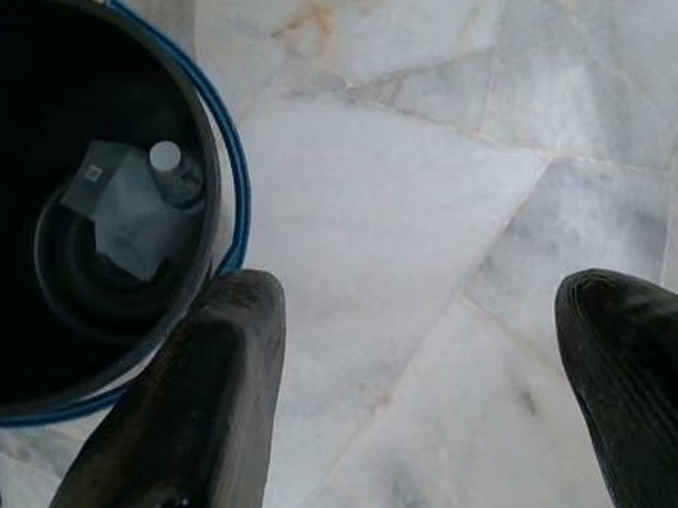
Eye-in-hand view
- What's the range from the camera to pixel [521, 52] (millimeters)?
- 720 millimeters.
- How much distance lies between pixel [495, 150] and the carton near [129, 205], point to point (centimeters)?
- 41.4 centimeters.
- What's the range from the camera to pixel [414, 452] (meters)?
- 0.674 meters.
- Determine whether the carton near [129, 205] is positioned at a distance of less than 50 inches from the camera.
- Yes.
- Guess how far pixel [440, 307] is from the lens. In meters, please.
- 0.690 meters.
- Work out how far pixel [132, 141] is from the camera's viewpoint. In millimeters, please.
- 663 millimeters.
